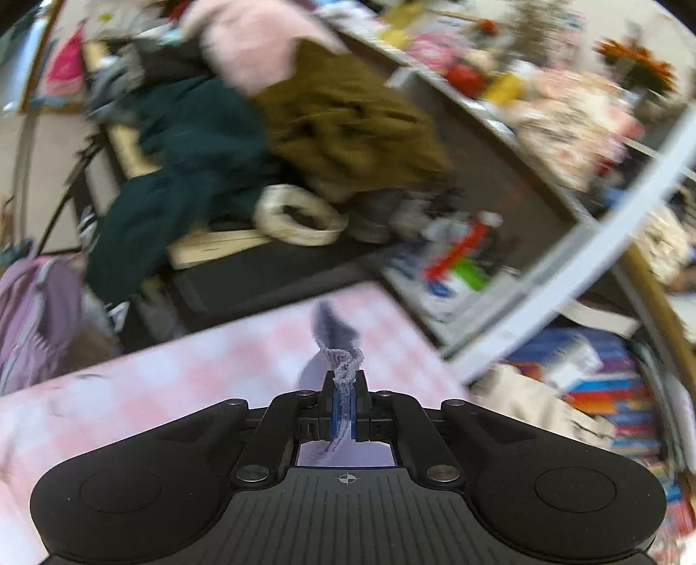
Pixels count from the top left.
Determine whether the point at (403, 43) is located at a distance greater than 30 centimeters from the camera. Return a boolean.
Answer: true
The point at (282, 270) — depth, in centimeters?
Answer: 31.2
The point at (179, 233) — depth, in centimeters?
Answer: 25.0
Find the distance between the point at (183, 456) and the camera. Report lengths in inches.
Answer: 2.4
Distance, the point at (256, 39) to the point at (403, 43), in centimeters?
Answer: 32.2
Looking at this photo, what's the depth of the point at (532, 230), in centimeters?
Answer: 56.9
